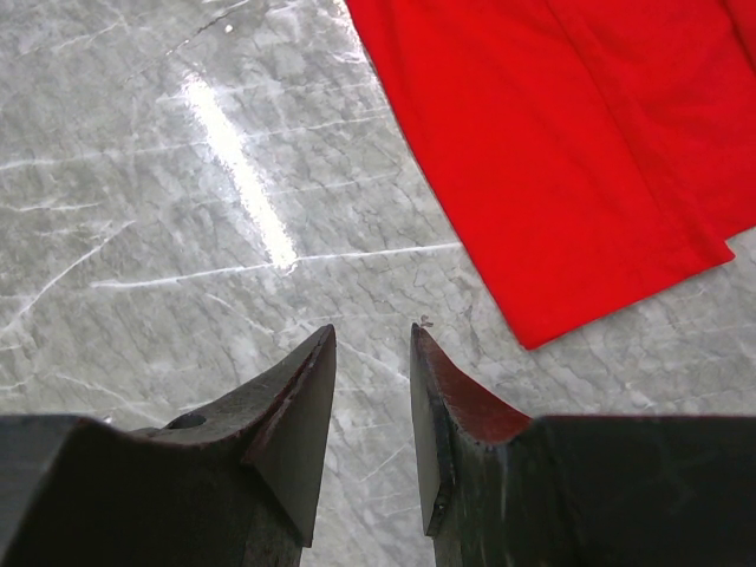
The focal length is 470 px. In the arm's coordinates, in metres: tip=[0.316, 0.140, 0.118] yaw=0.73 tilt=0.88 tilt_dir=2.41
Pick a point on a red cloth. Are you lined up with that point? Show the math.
Red cloth: pixel (581, 130)
Spot straight below the gripper: (405, 314)
Offset right in the picture ~ 0.092 m
Offset up in the picture ~ 0.096 m
Picture right, in the arm's axes = (cos(yaw), sin(yaw)) = (cos(0.73), sin(0.73)) = (0.745, 0.667)
Picture up, in the arm's axes = (-sin(yaw), cos(yaw)) = (-0.667, 0.745)
Move = offset right * picture right + offset up * picture up = 0.092 * (0.745, 0.667) + 0.096 * (-0.667, 0.745) = (0.005, 0.133) m
New position = tip + move = (0.316, 0.140) + (0.005, 0.133) = (0.321, 0.273) m
Distance to move = sqrt(0.005**2 + 0.133**2) = 0.133 m
Lined up (within 0.02 m)? 0.133 >= 0.02, so no
